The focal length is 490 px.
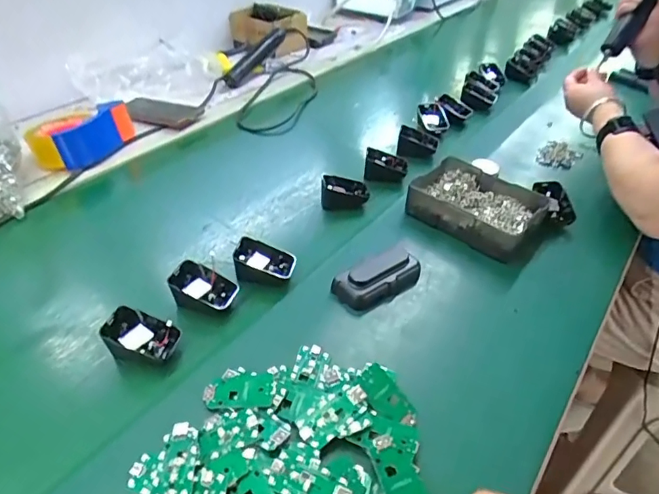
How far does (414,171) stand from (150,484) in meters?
0.61

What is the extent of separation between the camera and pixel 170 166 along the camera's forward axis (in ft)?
3.04

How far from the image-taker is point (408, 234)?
26.54 inches

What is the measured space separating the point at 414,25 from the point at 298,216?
1.16m

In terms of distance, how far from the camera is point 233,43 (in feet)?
4.22

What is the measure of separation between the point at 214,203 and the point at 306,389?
62.4cm

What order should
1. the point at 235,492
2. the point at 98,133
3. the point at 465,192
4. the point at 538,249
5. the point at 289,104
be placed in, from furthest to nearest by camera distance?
the point at 289,104 > the point at 98,133 > the point at 465,192 > the point at 538,249 > the point at 235,492

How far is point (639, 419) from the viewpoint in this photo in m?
0.85

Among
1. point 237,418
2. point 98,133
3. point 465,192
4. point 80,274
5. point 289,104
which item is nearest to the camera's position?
point 237,418

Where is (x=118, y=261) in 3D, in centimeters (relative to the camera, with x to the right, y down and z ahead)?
(-39.6, 2.8, 92.6)

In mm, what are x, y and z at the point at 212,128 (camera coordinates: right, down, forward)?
(-217, -219, 913)

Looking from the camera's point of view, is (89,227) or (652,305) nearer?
(652,305)

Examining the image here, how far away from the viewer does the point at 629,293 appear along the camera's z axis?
2.515ft

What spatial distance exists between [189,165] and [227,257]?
384mm

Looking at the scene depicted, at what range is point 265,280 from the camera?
0.57 m

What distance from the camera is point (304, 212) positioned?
696 mm

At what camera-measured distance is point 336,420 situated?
42.4cm

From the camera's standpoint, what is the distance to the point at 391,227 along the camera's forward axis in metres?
0.68

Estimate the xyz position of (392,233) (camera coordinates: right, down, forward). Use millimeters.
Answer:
(86, -18, 675)

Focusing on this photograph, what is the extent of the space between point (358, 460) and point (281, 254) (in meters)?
0.26

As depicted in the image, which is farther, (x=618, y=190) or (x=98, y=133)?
(x=98, y=133)

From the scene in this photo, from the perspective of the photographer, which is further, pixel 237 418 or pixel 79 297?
pixel 79 297

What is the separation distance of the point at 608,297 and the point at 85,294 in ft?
2.75
